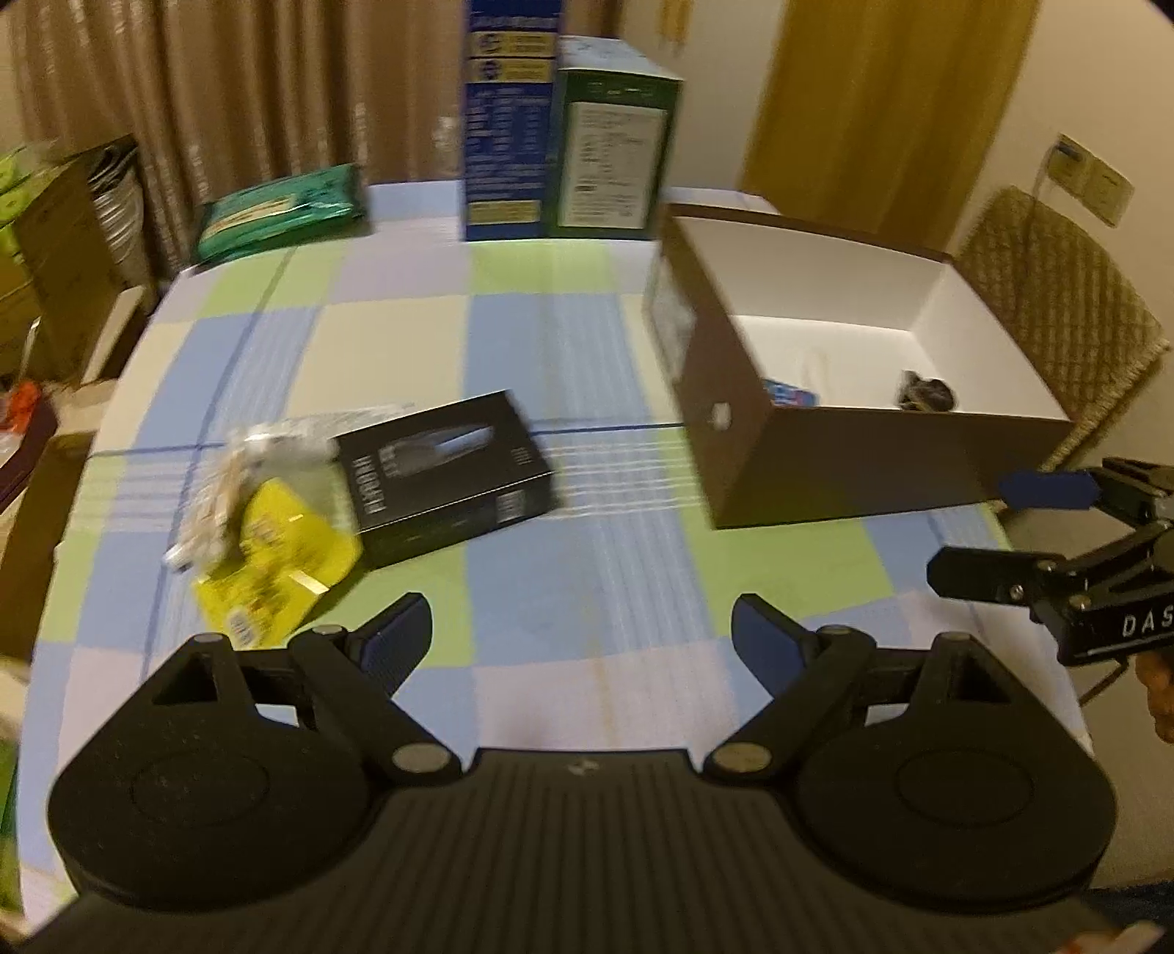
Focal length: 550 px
Operator: How far should the jaws open to grab the black box at (446, 475)?
Robot: Edge to edge, the black box at (446, 475) spans 118 mm.
Operator: Which sits further from the lens, the yellow packet at (258, 594) or the brown cardboard box at (752, 299)?
Robot: Out of the brown cardboard box at (752, 299) and the yellow packet at (258, 594), the one further from the camera is the brown cardboard box.
Operator: Please determine how far apart the brown cardboard box at (752, 299) and the yellow packet at (258, 594) are.
Robot: A string stretched from the brown cardboard box at (752, 299) to the yellow packet at (258, 594) would measure 491 mm.
Operator: Find the depth of the black box at (446, 475).
Robot: The black box at (446, 475) appears at a camera distance of 318 mm.
